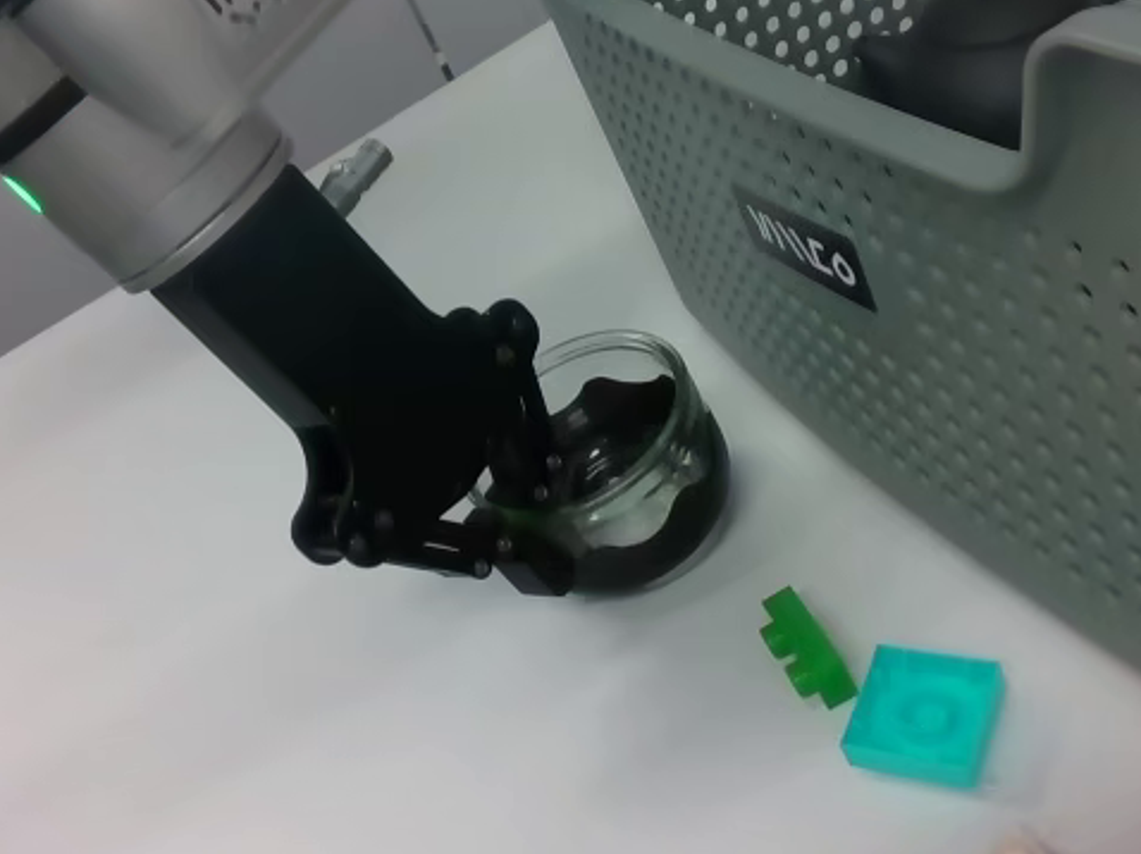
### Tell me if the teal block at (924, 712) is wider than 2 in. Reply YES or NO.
NO.

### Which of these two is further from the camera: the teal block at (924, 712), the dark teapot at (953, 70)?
The dark teapot is further.

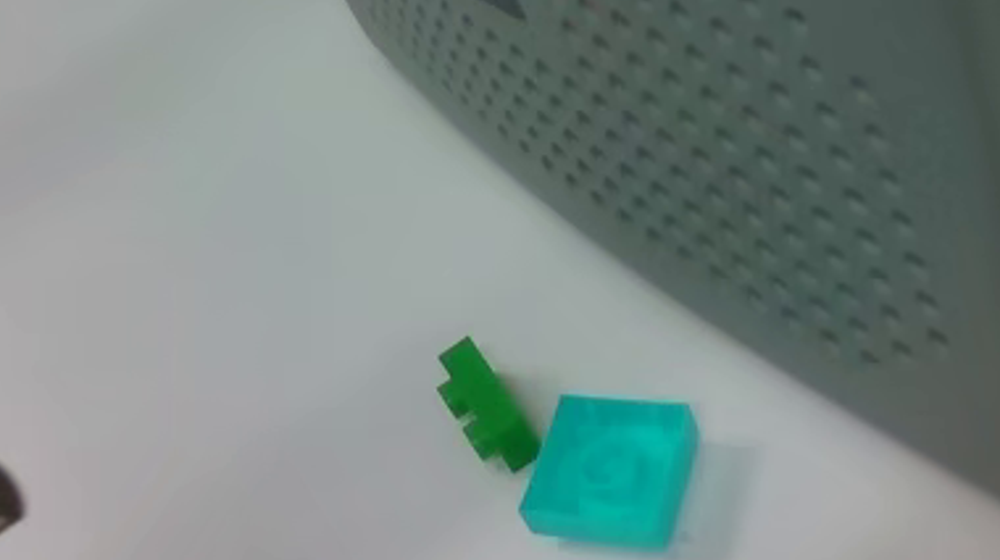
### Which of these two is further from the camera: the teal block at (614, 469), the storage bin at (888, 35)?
The teal block is further.

